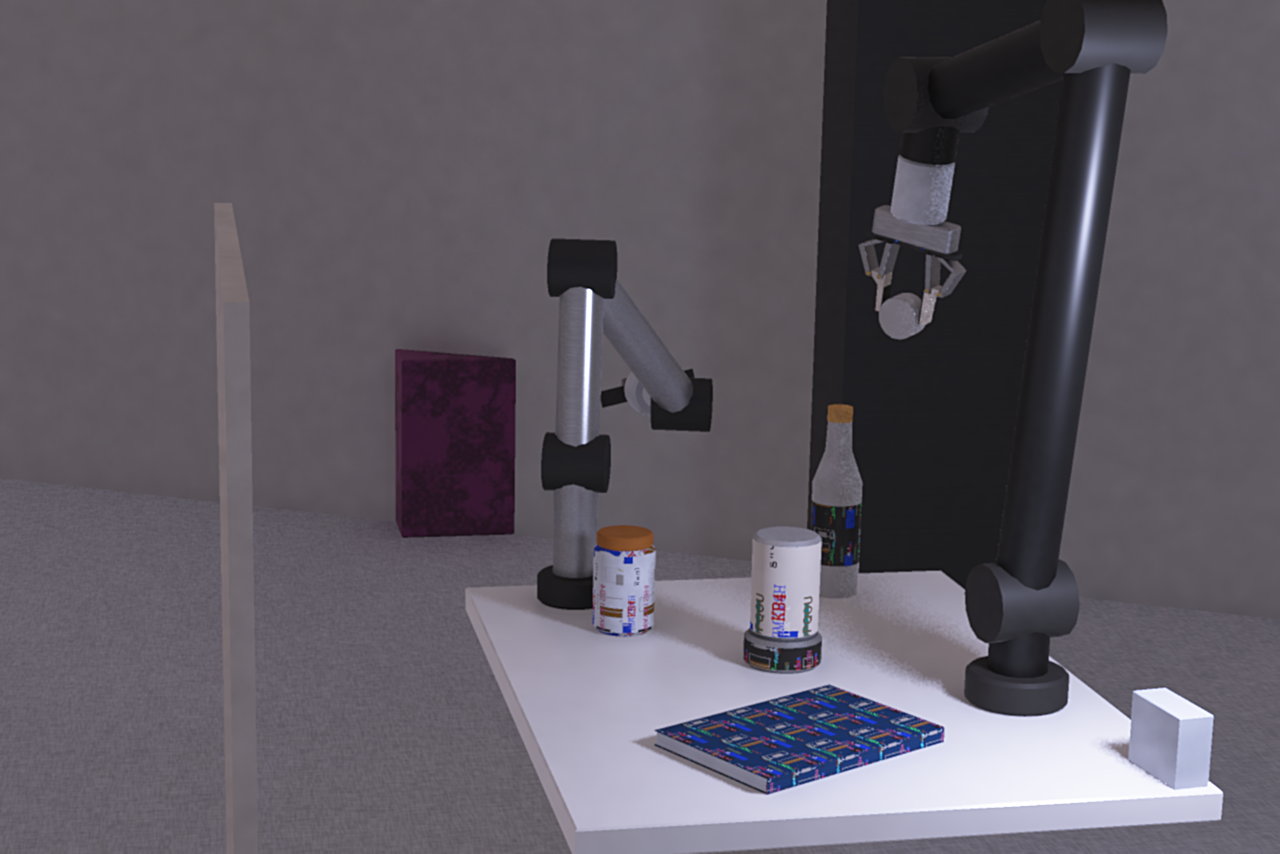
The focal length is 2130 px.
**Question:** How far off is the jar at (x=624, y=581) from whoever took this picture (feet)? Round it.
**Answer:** 8

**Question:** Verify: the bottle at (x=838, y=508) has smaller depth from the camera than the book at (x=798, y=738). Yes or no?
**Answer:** No.

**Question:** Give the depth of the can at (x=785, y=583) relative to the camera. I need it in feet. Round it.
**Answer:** 7

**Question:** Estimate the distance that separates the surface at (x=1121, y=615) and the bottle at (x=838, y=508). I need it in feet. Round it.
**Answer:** 8

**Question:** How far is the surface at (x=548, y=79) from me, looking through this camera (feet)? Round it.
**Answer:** 17

